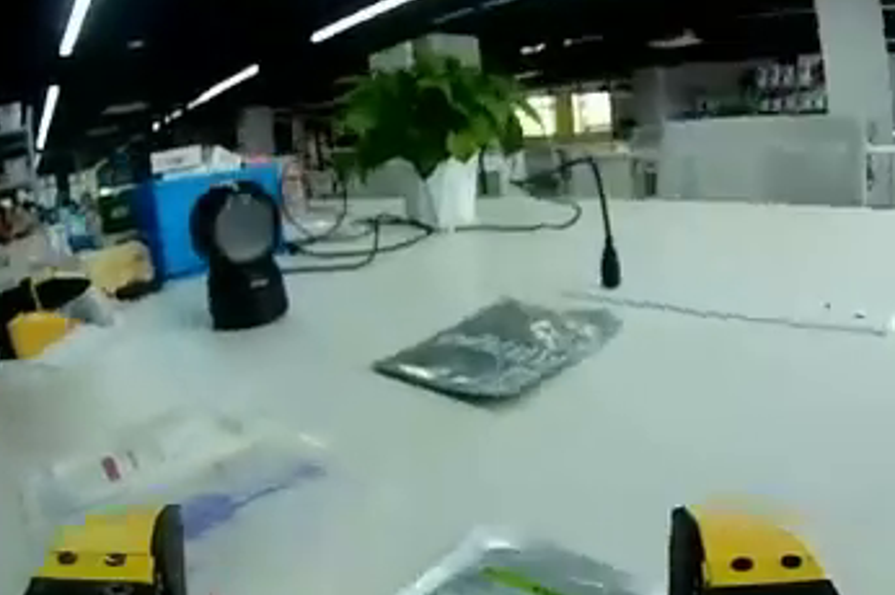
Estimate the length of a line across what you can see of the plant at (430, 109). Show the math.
Physical size ≈ 31.3 cm
Edges: (346, 134), (518, 85)
Size in the image = √((518 - 346)² + (134 - 85)²) = 179 px
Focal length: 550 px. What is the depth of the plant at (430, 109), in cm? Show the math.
Distance = focal length · physical size / size in the image = 550 · 31.3 / 179 = 96.2 cm
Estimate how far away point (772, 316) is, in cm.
36.2
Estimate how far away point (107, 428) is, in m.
0.301
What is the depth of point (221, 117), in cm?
566.0
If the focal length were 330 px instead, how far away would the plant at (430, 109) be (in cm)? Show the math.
Distance = focal length · physical size / size in the image = 330 · 31.3 / 179 = 57.7 cm
